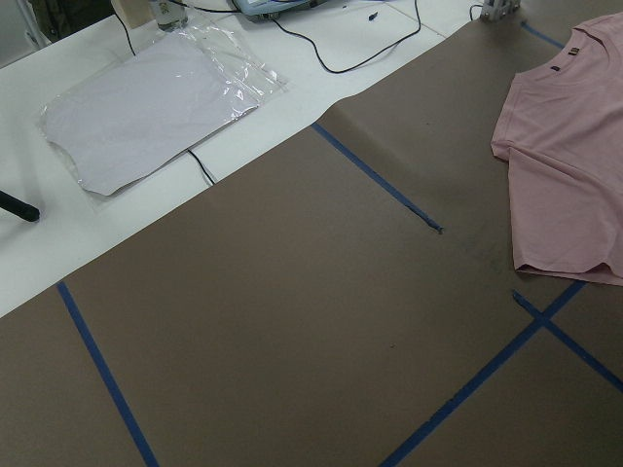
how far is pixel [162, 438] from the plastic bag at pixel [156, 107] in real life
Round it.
24 in
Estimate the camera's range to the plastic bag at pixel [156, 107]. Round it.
34 in
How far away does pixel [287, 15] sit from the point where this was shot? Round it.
39 in
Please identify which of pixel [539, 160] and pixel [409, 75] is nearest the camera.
Pixel [539, 160]
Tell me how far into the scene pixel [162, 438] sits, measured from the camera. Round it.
18 in
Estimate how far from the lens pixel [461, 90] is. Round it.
27 in
